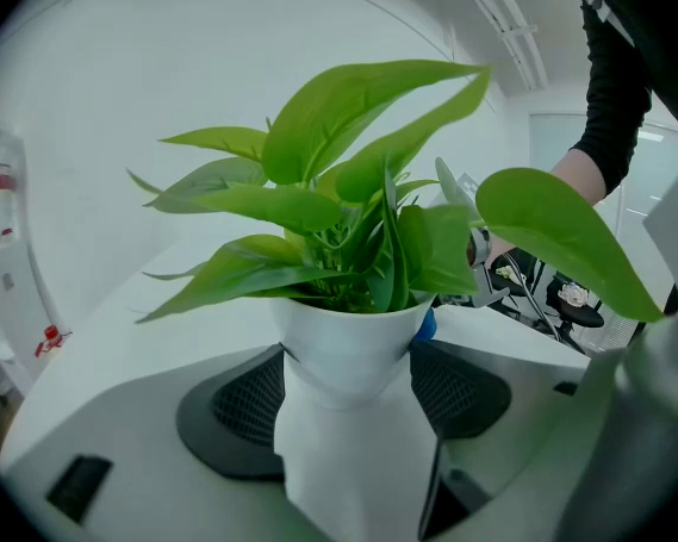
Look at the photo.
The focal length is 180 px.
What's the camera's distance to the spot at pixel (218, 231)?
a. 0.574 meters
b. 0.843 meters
a.
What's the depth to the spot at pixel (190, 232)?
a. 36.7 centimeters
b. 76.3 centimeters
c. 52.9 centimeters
c.
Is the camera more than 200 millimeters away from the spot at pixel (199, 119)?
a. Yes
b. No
a.
